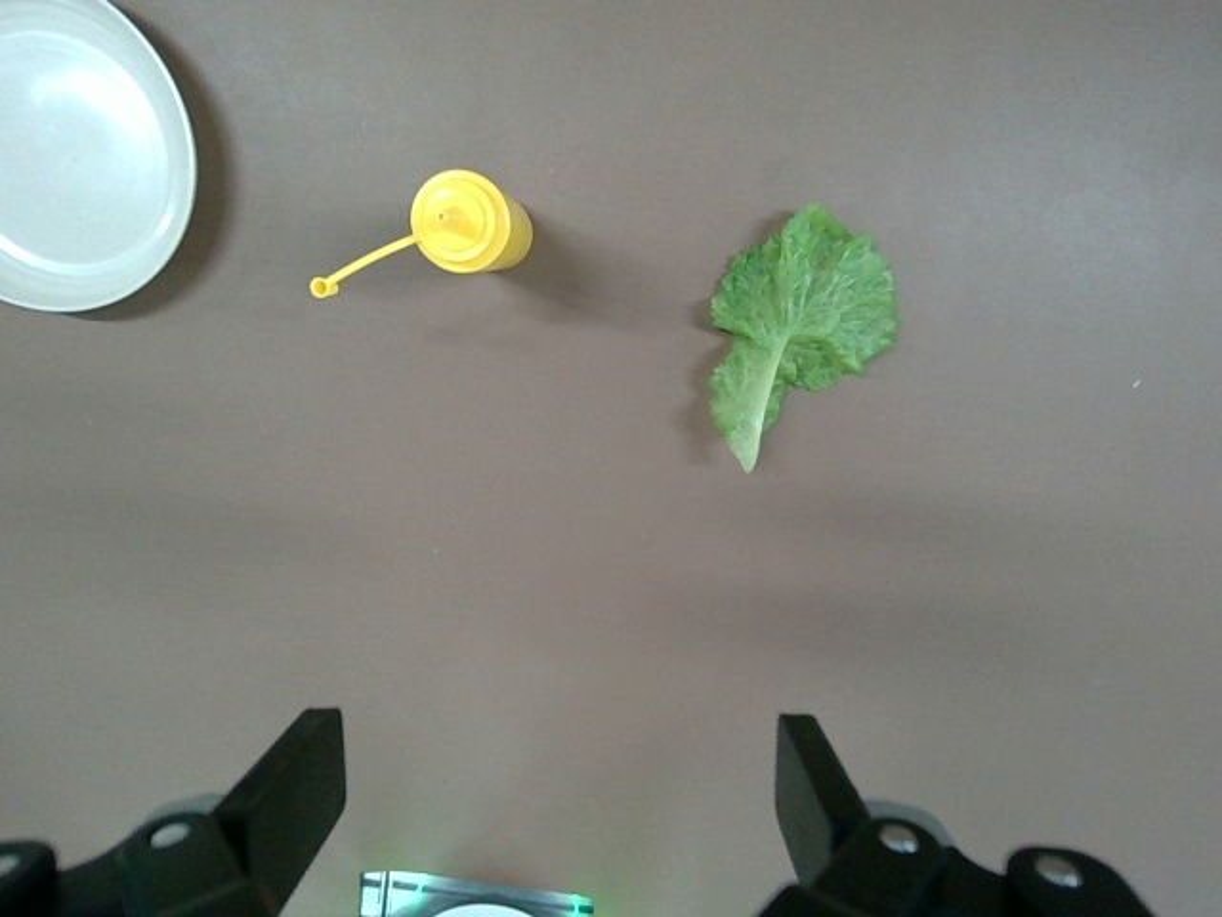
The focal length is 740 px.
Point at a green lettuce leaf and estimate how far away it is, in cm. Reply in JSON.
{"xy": [804, 300], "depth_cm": 48.5}
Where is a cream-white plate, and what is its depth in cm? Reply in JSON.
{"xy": [96, 128], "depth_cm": 46.5}
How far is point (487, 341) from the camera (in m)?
0.51
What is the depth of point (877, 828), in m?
0.11
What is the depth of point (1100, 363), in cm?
51.7
